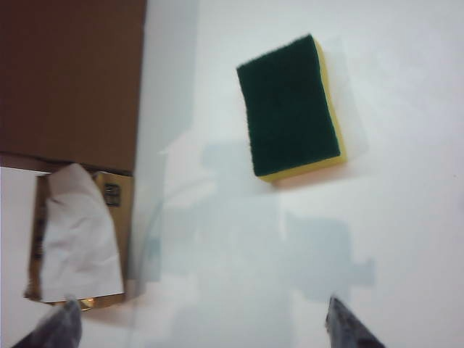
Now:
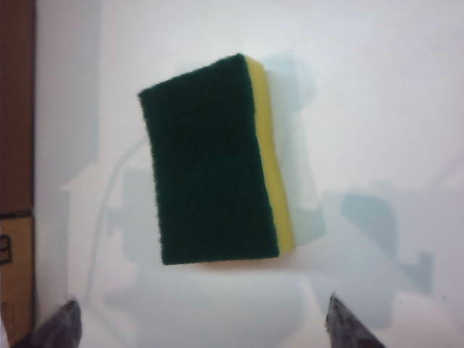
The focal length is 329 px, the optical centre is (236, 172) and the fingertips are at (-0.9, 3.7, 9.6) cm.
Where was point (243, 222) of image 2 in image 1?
[313, 137]
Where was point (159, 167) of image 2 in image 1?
[250, 112]
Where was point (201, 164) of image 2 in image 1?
[282, 106]
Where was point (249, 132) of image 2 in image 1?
[317, 80]
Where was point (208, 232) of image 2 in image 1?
[288, 148]
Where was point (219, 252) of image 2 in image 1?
[296, 160]
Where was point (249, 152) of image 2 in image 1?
[317, 93]
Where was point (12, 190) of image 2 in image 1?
[123, 153]
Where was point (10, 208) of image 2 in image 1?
[119, 167]
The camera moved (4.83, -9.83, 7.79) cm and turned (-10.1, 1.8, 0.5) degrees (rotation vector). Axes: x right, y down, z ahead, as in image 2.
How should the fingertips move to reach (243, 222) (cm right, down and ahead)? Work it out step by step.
In image 1: (313, 137)
Lens distortion: small
Corrected for the turn = (313, 137) rotated by (10.1, -1.8, -0.5) degrees = (304, 76)
Disparity in y = 76 - 222 = -146 px
Pixels from centre = 76 - 172 = -96 px
Depth = (focal length * move down - pixels from centre * move ahead) / disparity = (329 * (-9.83) - (-96) * 7.79) / (-146) = (-3234.07 - (-747.84)) / (-146) = -2486.23 / (-146) = 17.0 cm
Right of the camera = (x - centre x) * depth / focal length = (243 - 236) * 17.0 / 329 = 0.4 cm
Down from the camera = (y - centre y) * depth / focal length = (222 - 172) * 17.0 / 329 = 2.6 cm
From the fingertips = (right, down, depth) - fingertips = (0.4, 2.6, 17.0) - (-0.9, 3.7, 9.6) = (1.3, -1.1, 7.4) cm
Between the fingers? no
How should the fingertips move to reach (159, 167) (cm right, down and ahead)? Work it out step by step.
In image 1: (250, 112)
Lens distortion: small
Corrected for the turn = (250, 112) rotated by (10.1, -1.8, -0.5) degrees = (239, 49)
Disparity in y = 49 - 167 = -118 px
Pixels from centre = 49 - 172 = -123 px
Depth = (focal length * move down - pixels from centre * move ahead) / disparity = (329 * (-9.83) - (-123) * 7.79) / (-118) = (-3234.07 - (-958.17)) / (-118) = -2275.9 / (-118) = 19.3 cm
Right of the camera = (x - centre x) * depth / focal length = (159 - 236) * 19.3 / 329 = -4.5 cm
Down from the camera = (y - centre y) * depth / focal length = (167 - 172) * 19.3 / 329 = -0.3 cm
From the fingertips = (right, down, depth) - fingertips = (-4.5, -0.3, 19.3) - (-0.9, 3.7, 9.6) = (-3.6, -4.0, 9.7) cm
Between the fingers? no
